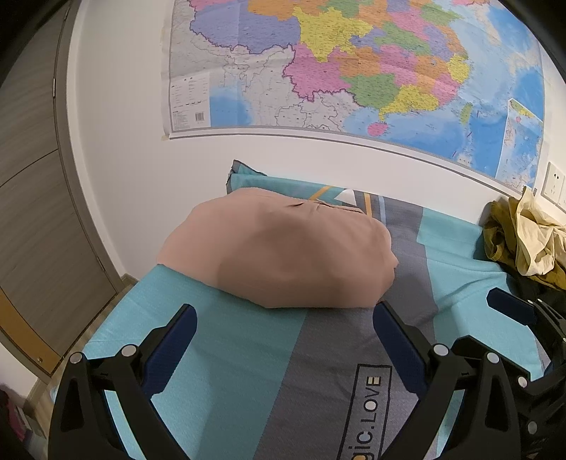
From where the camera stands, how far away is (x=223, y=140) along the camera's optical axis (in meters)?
0.453

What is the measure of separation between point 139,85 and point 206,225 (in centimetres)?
54.9

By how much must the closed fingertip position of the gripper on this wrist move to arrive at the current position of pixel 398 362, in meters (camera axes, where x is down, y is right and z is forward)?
(0.022, 0.054, -0.052)

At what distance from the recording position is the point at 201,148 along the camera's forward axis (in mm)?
485

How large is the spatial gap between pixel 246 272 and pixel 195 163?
0.411 m

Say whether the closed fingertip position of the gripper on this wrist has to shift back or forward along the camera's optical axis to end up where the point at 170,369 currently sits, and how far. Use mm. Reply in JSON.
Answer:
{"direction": "back", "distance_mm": 61}

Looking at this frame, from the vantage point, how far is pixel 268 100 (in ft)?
1.201

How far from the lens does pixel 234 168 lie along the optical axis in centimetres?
47.8

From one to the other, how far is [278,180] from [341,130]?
0.556 ft

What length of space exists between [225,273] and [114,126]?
2.584 feet

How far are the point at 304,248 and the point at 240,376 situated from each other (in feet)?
0.509

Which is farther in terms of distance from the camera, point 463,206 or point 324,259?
point 463,206

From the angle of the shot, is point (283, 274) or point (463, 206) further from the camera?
point (463, 206)

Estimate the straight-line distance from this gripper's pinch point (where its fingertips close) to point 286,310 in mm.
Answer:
119

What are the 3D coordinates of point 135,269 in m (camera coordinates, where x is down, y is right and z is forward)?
(0.165, -0.851, 1.039)

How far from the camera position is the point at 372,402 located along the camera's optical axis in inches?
5.83

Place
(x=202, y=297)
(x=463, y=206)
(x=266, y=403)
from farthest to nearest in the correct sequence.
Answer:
(x=463, y=206) > (x=202, y=297) > (x=266, y=403)

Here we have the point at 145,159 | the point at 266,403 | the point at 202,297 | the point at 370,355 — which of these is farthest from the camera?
the point at 145,159

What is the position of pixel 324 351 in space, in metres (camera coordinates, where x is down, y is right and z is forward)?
(0.112, 0.042, 0.197)

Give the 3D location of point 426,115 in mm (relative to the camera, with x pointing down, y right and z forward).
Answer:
(-222, 255, 275)

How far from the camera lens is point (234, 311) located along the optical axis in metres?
0.236

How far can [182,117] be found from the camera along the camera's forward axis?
17.67 inches

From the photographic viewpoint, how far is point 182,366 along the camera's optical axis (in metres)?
0.173

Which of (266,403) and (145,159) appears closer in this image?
(266,403)

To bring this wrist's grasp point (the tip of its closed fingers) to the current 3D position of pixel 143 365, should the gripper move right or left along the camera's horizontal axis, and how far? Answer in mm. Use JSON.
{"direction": "left", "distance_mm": 49}

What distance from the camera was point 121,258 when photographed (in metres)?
1.078

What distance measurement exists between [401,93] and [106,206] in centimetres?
128.1
